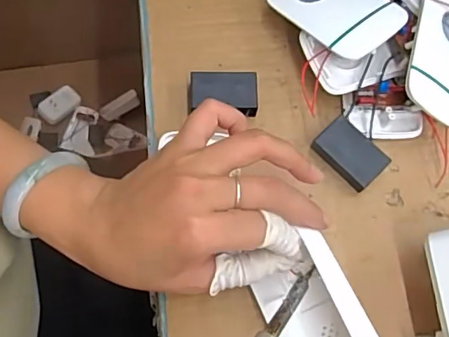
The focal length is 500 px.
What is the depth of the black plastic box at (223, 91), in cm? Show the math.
Edge pixels: (188, 94), (258, 95)
Actual size ≈ 5.1 cm
Size in the image = √((258 − 188)² + (95 − 94)²) = 70 px
Depth = focal length × actual size ÷ size in the image = 500 × 5.1 ÷ 70 = 36.4 cm
